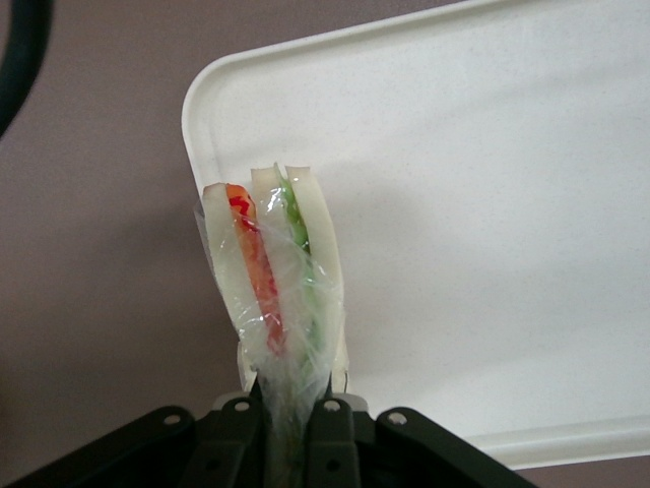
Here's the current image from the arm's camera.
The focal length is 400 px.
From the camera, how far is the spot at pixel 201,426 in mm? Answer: Around 114 mm.
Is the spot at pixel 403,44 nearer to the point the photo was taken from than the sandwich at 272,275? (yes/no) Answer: No.
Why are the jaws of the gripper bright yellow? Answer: The jaws of the gripper are black, not bright yellow.
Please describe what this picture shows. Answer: A black gripper holds a plastic-wrapped sandwich with red and green fillings over the edge of a white tray, which rests on a brownish surface.
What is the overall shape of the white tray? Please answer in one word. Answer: Rectangular
